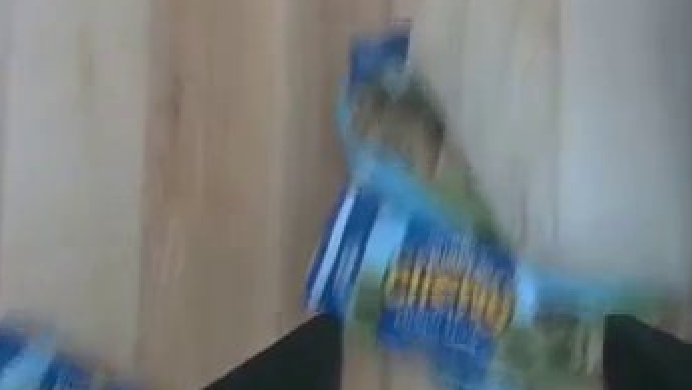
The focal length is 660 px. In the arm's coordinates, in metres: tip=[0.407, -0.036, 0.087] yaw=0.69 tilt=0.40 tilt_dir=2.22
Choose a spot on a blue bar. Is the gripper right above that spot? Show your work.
Blue bar: at (441, 288)
Spot straight below the gripper: (448, 310)
Offset right in the image ≈ -0.002 m
Offset up in the image ≈ 0.005 m
Image right, in the arm's axes = (cos(yaw), sin(yaw)) = (cos(0.69), sin(0.69)) = (0.771, 0.637)
Image up, in the arm's axes = (-sin(yaw), cos(yaw)) = (-0.637, 0.771)
Move = offset right · image right + offset up · image up = -0.002 · (0.771, 0.637) + 0.005 · (-0.637, 0.771) = (-0.005, 0.003) m
Goal = tip + move = (0.407, -0.036) + (-0.005, 0.003) = (0.402, -0.033) m
Length of the move = √((-0.005)² + 0.003²) = 0.006 m
Lined up (within 0.02 m)? 0.006 < 0.02, so yes
